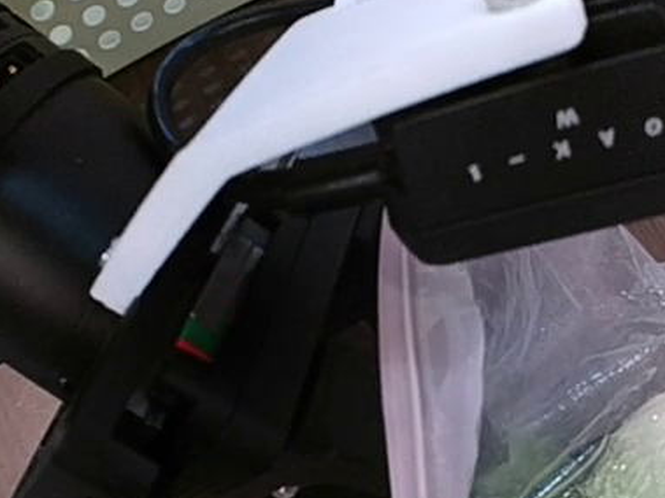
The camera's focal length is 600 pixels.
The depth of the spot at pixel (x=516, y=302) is 17.0 centimetres.
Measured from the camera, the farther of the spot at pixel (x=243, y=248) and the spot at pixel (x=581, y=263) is the spot at pixel (x=581, y=263).
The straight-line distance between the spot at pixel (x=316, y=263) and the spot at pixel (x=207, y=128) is 3.7 centimetres.
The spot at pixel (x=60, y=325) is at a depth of 9.0 centimetres.
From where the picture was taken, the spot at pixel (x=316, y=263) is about 10.3 centimetres away.
